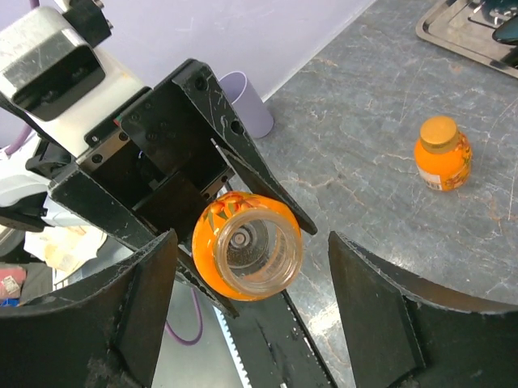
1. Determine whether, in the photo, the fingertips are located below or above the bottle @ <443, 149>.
below
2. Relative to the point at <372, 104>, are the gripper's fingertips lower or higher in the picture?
lower
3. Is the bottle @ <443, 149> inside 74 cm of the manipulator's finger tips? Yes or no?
yes
